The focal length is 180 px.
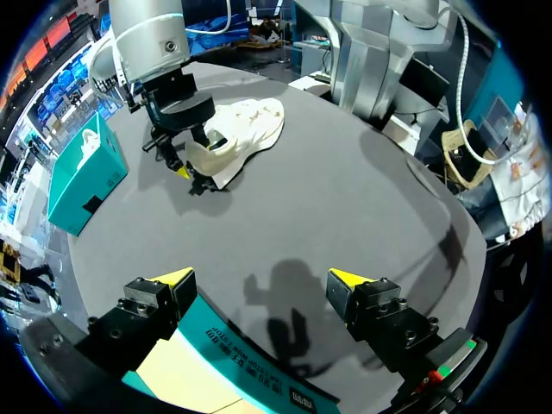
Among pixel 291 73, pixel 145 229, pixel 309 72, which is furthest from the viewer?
pixel 291 73

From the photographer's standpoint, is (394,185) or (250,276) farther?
(394,185)

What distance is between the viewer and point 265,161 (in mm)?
402

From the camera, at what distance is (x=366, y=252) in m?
0.30

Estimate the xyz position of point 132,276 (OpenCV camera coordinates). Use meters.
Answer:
(-0.300, 0.156, 0.296)

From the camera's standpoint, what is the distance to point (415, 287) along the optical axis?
0.848 feet

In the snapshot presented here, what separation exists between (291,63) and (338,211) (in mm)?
2838

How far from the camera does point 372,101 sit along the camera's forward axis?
0.65 meters

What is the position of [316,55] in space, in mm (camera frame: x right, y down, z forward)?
(333, -1054, 928)

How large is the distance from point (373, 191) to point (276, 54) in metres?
3.35

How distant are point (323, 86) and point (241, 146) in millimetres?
935

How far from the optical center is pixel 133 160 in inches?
17.37

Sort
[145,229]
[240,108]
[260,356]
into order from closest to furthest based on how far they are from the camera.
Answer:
[260,356]
[240,108]
[145,229]

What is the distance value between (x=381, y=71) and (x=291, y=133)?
0.56 m

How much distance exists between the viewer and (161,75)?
158 millimetres

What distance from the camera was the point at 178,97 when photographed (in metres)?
0.20

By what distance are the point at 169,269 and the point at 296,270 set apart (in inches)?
9.58

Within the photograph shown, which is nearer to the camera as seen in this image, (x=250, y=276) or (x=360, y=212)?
(x=250, y=276)

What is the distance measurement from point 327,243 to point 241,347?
23.4cm

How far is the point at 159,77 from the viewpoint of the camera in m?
0.16

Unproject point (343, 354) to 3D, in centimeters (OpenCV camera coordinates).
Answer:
(13.4, 26.5, 22.3)

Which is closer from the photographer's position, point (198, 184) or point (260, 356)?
point (260, 356)

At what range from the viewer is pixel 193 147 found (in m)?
0.29
